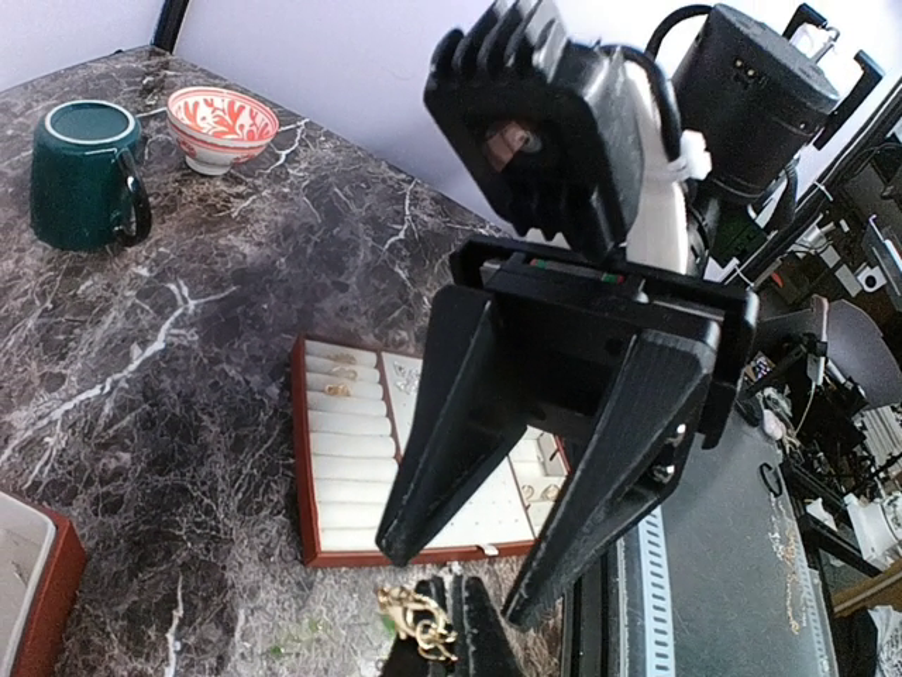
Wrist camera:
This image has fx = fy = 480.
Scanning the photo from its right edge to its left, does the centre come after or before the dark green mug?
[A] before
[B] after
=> A
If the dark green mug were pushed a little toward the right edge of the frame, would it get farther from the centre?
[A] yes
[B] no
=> B
